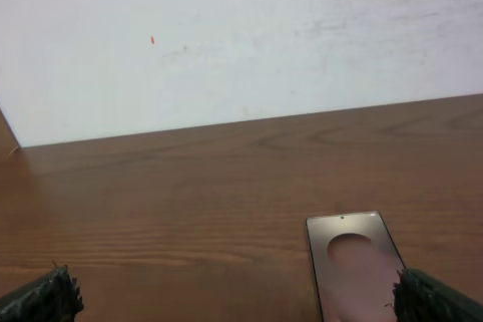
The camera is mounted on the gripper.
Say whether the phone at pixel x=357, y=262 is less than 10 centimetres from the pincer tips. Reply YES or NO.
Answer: NO.
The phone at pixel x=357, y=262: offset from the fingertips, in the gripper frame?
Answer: 11.7 centimetres right; 13.0 centimetres down; 15.9 centimetres forward.
